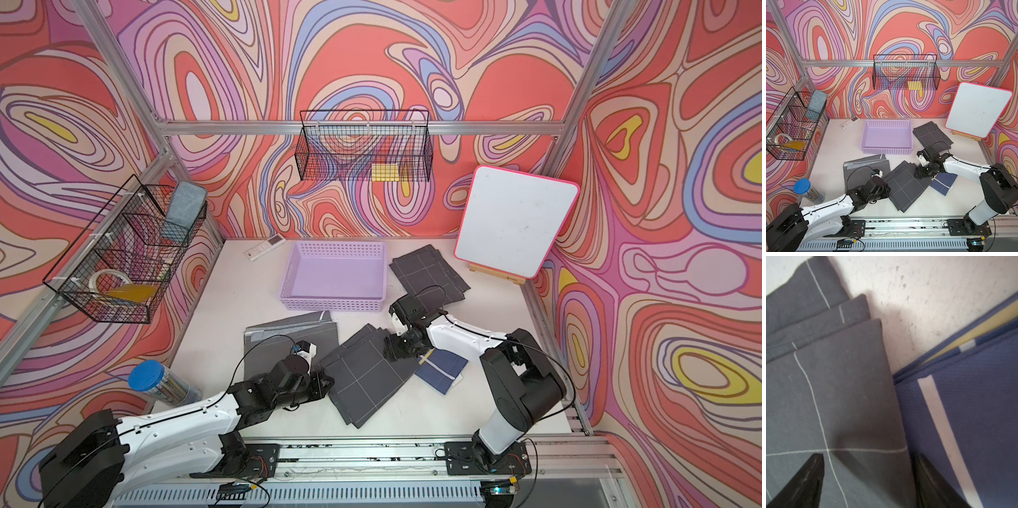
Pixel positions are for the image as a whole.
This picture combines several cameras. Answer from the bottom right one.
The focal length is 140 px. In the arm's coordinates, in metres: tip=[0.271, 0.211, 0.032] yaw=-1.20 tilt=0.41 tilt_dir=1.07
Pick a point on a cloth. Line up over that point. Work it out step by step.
Cloth: at (798, 395)
Where the gripper would land: (874, 459)
Gap right in the picture ≈ -0.060 m
Gap up in the picture ≈ 0.038 m
Picture right, in the arm's axes = (cos(yaw), sin(yaw)) = (cos(-1.20), sin(-1.20)) = (0.362, -0.932)
Picture up, in the arm's axes = (-sin(yaw), cos(yaw)) = (0.932, 0.362)
Move = gap right × picture right + gap up × picture up = -0.060 × (0.362, -0.932) + 0.038 × (0.932, 0.362) = (0.014, 0.070) m
Goal = tip + move = (0.271, 0.211) + (0.014, 0.070) = (0.285, 0.281) m
Length of the move = √(0.014² + 0.070²) = 0.071 m
Lined up already (within 0.02 m)? 0.071 ≥ 0.02, so no
